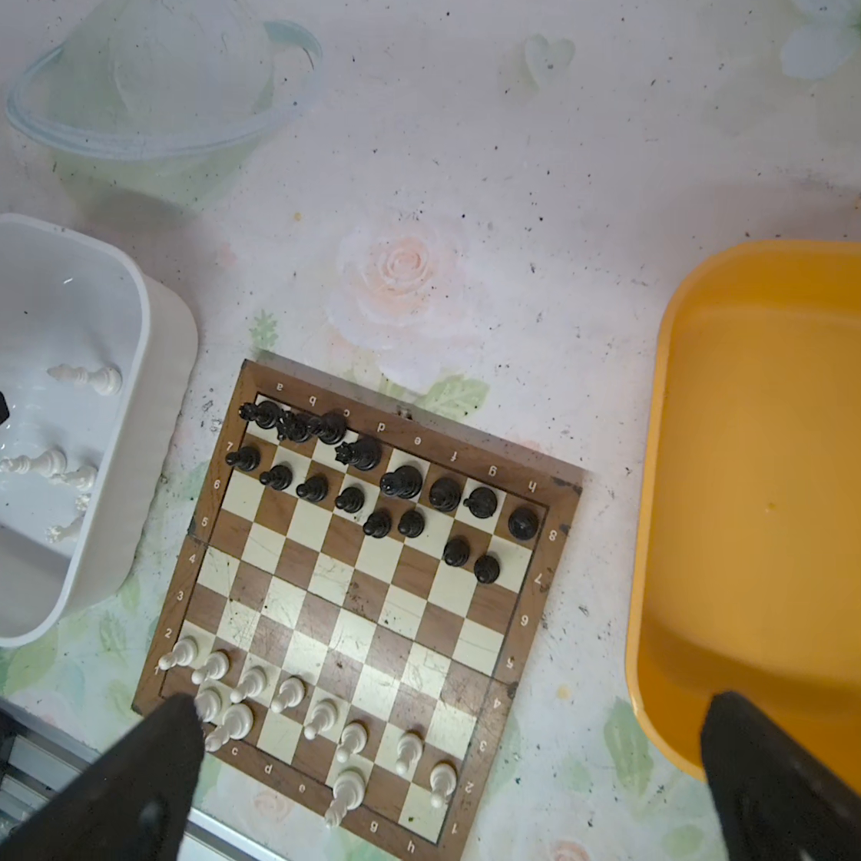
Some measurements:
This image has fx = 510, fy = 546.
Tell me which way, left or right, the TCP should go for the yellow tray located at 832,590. right
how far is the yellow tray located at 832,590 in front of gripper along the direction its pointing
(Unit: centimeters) about 15.8 centimeters
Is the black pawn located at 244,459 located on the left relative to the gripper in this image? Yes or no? yes
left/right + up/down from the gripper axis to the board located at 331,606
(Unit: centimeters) left: 7.5 centimeters, down: 15.9 centimeters
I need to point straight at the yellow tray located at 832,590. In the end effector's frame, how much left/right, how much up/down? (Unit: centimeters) right: 21.8 centimeters, down: 12.1 centimeters
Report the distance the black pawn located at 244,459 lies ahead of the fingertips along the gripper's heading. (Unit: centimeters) about 23.4 centimeters
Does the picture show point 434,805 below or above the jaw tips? below
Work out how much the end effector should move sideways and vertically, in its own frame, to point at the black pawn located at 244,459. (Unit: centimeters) left: 13.4 centimeters, down: 8.4 centimeters
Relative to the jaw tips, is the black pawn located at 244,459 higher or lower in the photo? higher
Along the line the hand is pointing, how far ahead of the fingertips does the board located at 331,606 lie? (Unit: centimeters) about 18.8 centimeters
